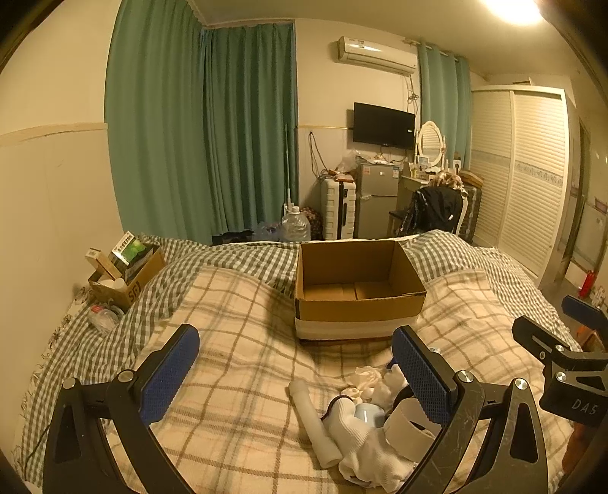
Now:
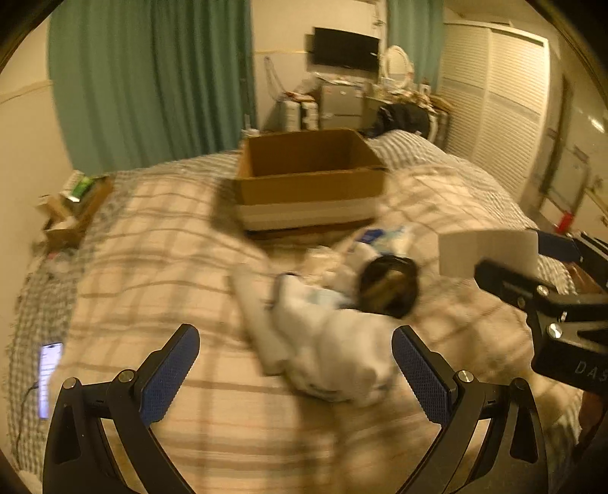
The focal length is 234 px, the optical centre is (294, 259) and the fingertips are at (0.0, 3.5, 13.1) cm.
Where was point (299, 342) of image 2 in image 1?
[348, 449]
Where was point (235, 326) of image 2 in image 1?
[295, 432]
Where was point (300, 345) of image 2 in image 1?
[349, 451]
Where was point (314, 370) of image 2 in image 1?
[357, 468]
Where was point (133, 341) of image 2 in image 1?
[205, 437]
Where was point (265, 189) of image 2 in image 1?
[319, 309]
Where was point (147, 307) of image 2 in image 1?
[215, 408]
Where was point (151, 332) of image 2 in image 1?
[223, 431]
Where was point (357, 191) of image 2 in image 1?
[398, 313]
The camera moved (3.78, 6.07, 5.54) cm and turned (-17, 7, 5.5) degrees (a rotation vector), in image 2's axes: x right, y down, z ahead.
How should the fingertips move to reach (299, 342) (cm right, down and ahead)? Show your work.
Same point in image 1: (348, 449)
Lens distortion: too large to triangulate
Depth ≈ 15.9 cm
Right of the camera ≈ 0.3 cm
Down from the camera ≈ 5.9 cm
Offset = (right, down, depth) - fingertips = (0.3, 5.9, 15.9) - (0.0, 3.5, 13.1) = (0.3, 2.4, 2.8) cm
If I closed now, would that point be between the fingertips? no
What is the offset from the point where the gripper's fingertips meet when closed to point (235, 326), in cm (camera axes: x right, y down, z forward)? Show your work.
Same point in image 1: (295, 432)
Lens distortion: too large to triangulate
Depth ≈ 19.2 cm
Right of the camera ≈ -5.2 cm
Down from the camera ≈ 5.8 cm
Offset = (right, down, depth) - fingertips = (-5.2, 5.8, 19.2) - (0.0, 3.5, 13.1) = (-5.2, 2.3, 6.1) cm
If I closed now, would that point be between the fingertips? no
